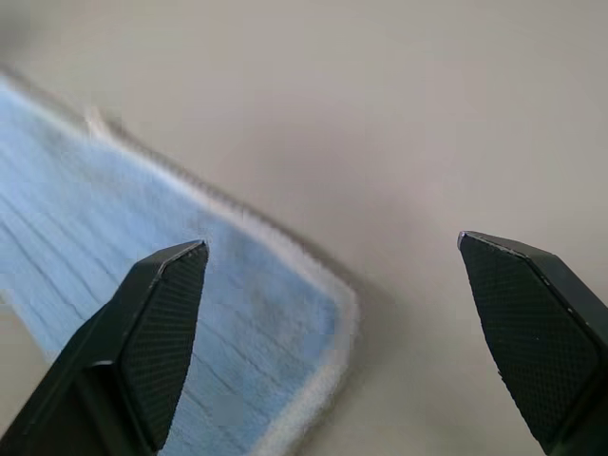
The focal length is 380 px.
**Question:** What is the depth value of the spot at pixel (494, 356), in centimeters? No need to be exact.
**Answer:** about 8cm

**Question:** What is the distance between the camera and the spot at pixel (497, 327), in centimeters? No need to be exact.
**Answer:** about 8cm

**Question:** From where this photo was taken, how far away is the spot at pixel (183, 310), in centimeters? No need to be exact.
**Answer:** about 8cm

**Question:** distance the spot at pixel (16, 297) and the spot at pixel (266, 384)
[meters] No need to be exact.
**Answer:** about 0.15m

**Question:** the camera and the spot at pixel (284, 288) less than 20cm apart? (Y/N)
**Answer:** Y

